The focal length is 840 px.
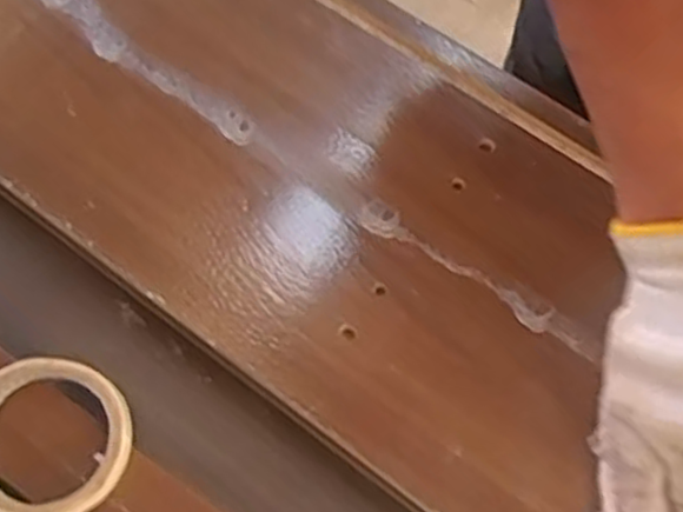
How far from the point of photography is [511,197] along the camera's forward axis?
20.23 inches

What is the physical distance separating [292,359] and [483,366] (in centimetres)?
10.7

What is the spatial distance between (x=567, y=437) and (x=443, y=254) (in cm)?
12.0

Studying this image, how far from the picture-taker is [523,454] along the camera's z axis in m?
0.470

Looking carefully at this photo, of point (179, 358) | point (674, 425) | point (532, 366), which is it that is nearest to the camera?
point (674, 425)

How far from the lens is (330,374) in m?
0.478

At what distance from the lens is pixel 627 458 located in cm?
45.0

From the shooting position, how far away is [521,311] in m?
0.493

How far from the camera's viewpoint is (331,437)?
0.471 meters

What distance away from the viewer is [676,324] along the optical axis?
41.9 cm

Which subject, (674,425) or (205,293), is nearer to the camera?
(674,425)

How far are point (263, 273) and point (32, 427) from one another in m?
0.165

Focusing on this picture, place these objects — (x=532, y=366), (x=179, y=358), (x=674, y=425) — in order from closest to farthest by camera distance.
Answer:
(x=674, y=425)
(x=532, y=366)
(x=179, y=358)

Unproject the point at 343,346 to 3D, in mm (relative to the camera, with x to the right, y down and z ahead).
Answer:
(1, 51, 484)

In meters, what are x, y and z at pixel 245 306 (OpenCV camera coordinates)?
(-0.056, 0.029, 0.488)

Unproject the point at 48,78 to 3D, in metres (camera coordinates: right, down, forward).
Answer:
(-0.187, -0.114, 0.524)

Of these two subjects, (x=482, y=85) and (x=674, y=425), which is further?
(x=482, y=85)

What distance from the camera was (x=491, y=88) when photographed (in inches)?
21.17

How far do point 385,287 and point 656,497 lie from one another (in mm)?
175

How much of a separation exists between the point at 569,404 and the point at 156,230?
25.6cm

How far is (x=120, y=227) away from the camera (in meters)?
0.499

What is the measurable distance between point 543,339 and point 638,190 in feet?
0.359

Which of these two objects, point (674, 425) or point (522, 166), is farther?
point (522, 166)
